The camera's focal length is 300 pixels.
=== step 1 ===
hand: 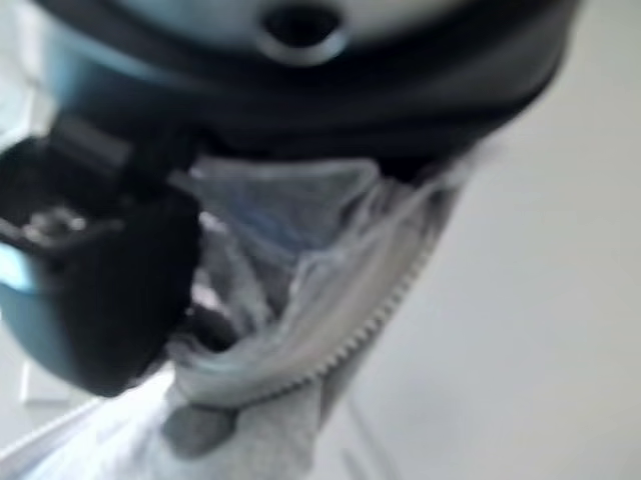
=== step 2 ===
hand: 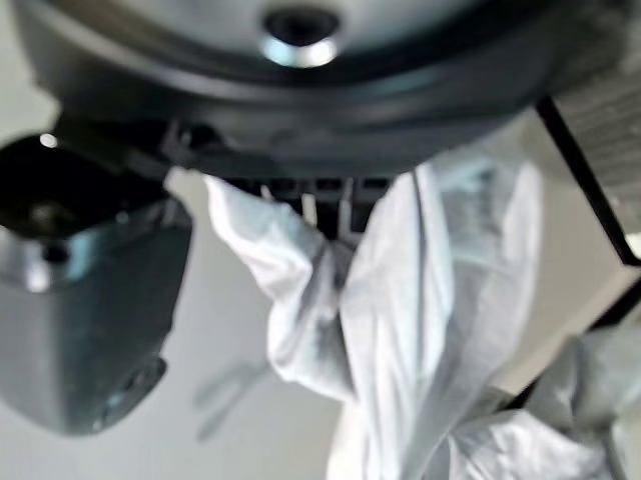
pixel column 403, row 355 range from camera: 6.9 inches.
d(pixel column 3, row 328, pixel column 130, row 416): 24.4 inches.
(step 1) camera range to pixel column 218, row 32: 1.9 inches.
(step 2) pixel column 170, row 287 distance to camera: 3.2 inches.
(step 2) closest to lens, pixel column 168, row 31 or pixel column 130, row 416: Pixel column 168, row 31.
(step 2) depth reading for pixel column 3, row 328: 2.4 inches.
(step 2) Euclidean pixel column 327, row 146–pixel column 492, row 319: 7.4 inches.
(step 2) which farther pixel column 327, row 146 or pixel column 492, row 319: Pixel column 492, row 319.
